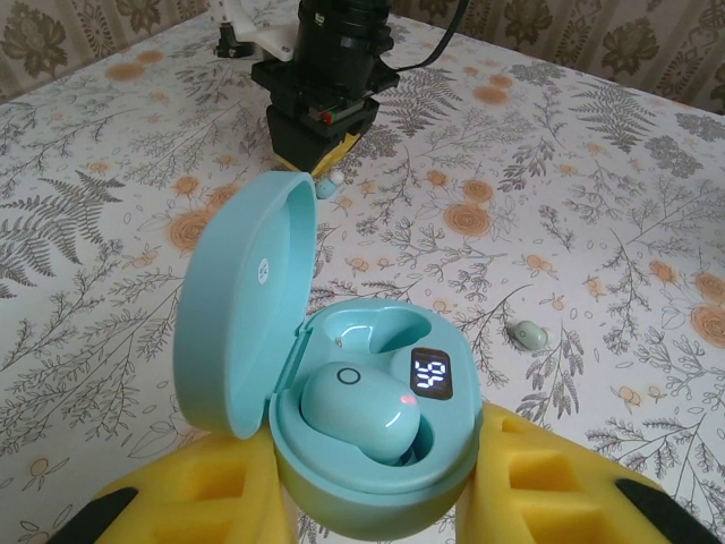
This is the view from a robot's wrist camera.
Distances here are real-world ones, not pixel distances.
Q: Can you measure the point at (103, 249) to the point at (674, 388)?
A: 0.411 m
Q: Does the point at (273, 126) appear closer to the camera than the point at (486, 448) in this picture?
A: no
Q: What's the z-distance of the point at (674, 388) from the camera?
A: 0.290 m
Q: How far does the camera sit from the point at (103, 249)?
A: 0.324 m
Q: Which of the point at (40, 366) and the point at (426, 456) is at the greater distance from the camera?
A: the point at (40, 366)
